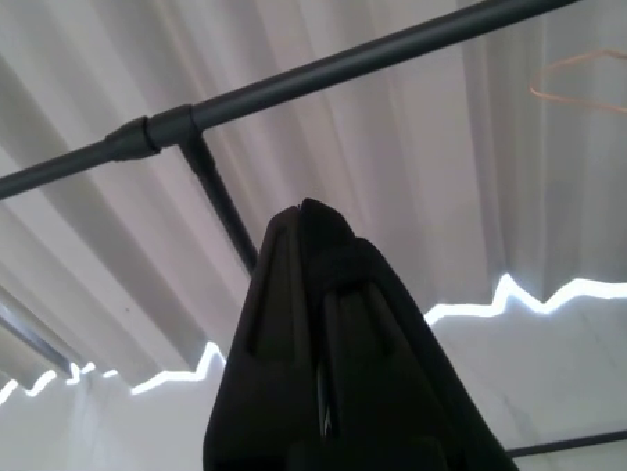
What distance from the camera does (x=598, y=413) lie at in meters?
1.21

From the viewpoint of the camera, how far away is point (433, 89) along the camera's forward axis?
1003 millimetres

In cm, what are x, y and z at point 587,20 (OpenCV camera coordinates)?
(52.8, -41.8, 93.4)

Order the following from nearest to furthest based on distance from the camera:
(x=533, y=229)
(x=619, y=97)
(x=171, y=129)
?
(x=171, y=129)
(x=619, y=97)
(x=533, y=229)

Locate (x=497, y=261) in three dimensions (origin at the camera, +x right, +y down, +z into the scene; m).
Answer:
(0.527, 0.076, 1.377)

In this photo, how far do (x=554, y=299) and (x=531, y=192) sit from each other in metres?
0.40

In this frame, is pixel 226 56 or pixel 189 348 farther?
pixel 189 348

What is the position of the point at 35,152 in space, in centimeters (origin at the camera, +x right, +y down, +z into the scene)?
(-62.9, -18.9, 96.2)

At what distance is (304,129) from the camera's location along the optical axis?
3.421 feet

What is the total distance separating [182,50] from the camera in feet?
2.85

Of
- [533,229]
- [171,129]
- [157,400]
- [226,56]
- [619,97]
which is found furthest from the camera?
[157,400]

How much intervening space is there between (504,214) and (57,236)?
1194mm

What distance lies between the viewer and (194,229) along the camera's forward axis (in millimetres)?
1212

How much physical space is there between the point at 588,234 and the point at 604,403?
43.7 cm

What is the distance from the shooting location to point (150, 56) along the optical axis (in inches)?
33.77

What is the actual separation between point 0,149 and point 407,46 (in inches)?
37.05

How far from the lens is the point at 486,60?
37.92 inches

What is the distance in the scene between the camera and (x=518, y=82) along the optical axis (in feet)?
3.32

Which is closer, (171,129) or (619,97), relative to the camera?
(171,129)

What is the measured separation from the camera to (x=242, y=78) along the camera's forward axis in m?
0.92

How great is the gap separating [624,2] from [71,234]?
4.309ft

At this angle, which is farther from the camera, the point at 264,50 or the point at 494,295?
the point at 494,295

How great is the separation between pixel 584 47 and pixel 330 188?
598 mm
